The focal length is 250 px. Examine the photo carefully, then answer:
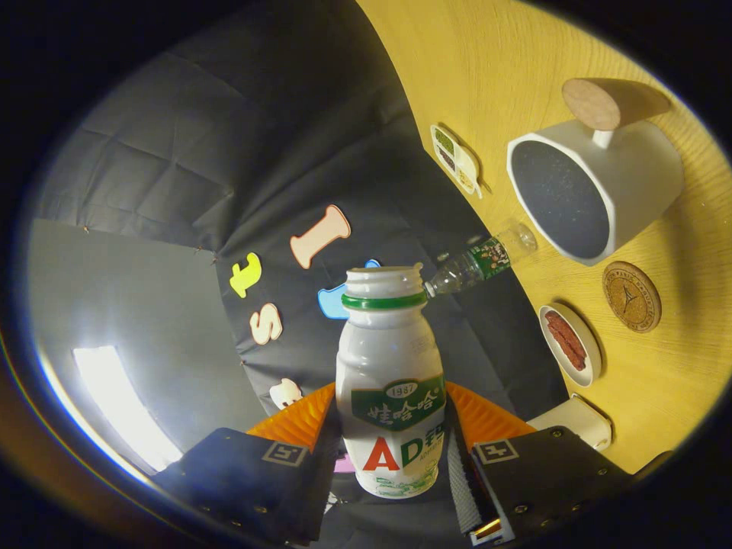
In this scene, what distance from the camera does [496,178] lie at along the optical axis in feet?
1.31

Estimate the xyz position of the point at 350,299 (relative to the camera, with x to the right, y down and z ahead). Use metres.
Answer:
(-0.006, 0.011, 0.101)

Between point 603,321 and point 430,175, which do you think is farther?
point 430,175

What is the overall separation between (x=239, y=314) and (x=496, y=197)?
1224mm

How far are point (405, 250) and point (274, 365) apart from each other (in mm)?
800

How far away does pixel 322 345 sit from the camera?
2.949 feet

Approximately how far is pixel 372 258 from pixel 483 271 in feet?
1.76

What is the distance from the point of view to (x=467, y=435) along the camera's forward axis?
7.3 cm

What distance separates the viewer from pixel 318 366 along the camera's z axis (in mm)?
896

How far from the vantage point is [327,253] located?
951 millimetres

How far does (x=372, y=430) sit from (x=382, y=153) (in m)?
1.05

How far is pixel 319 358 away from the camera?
0.90 m

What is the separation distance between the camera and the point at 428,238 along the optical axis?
791 millimetres

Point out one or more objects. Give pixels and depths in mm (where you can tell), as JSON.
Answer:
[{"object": "white plastic bottle", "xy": [390, 381], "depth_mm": 91}, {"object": "round cork coaster", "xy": [630, 296]}, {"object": "quilted dark cloth wall", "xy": [205, 152], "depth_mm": 683}, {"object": "pale wooden table", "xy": [510, 69]}, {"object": "oval white dish", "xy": [569, 345], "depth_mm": 332}, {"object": "small clear plastic bottle", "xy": [481, 263]}]

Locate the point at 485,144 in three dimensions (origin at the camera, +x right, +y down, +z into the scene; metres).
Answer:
(0.191, -0.255, 0.330)

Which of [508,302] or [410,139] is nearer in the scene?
[508,302]

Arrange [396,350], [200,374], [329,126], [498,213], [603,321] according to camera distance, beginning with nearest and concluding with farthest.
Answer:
1. [396,350]
2. [603,321]
3. [498,213]
4. [329,126]
5. [200,374]

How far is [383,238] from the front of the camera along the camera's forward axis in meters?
0.86
